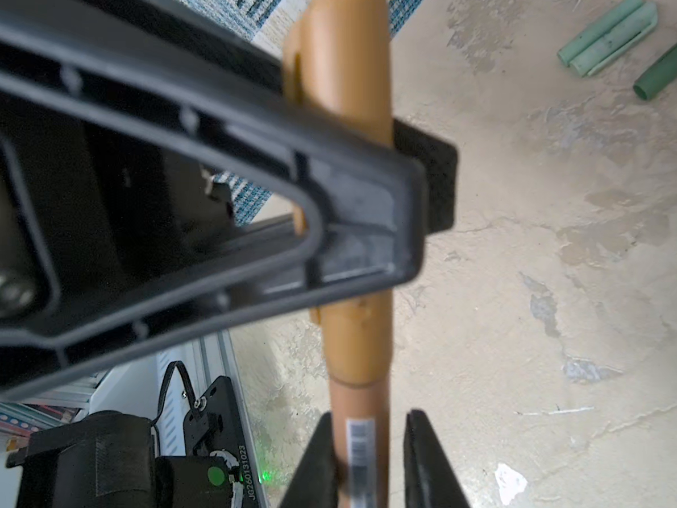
[INFO] lateral gap to the pen barrel at (359, 414) (millimetres): 2 left
[INFO] TCP correction for the gold-brown cap at (353, 58) (millimetres): 2 left, 82 up
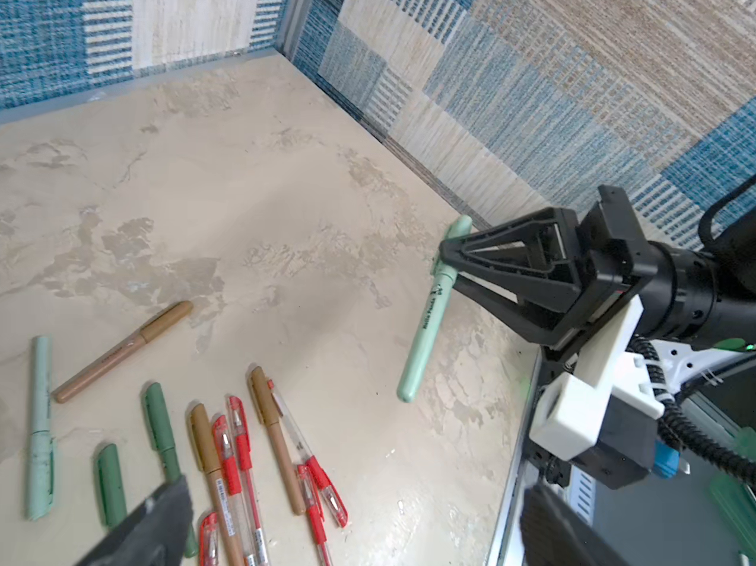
[INFO] lateral gap to the mint pen at (423, 329) (millimetres): 43 right
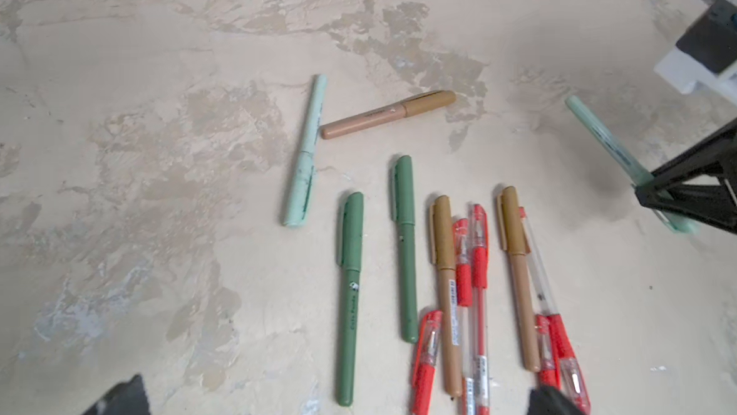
[INFO] lateral gap to the gold-brown pen at (386, 113) (millimetres): 49 right
